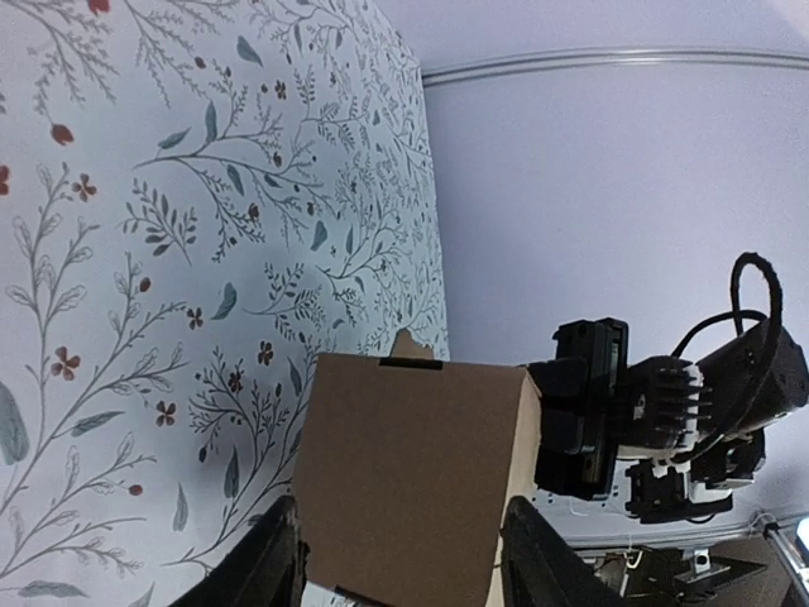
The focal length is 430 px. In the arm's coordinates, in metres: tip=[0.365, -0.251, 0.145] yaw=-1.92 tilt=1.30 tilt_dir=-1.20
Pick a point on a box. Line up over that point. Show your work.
Box: at (417, 452)
Going straight down, the gripper lands at: (84, 450)
Offset right in the image ≈ 0.062 m
Offset up in the image ≈ 0.011 m
Image right, in the arm's axes = (cos(yaw), sin(yaw)) = (cos(-1.92), sin(-1.92)) = (-0.342, -0.940)
Image up, in the arm's axes = (-sin(yaw), cos(yaw)) = (0.940, -0.342)
Move = offset right * image right + offset up * image up = 0.062 * (-0.342, -0.940) + 0.011 * (0.940, -0.342) = (-0.011, -0.062) m
Goal = tip + move = (0.365, -0.251) + (-0.011, -0.062) = (0.354, -0.313) m
Distance to move = sqrt((-0.011)^2 + (-0.062)^2) = 0.063 m
Lined up to begin with (within 0.02 m)? 0.063 >= 0.02, so no
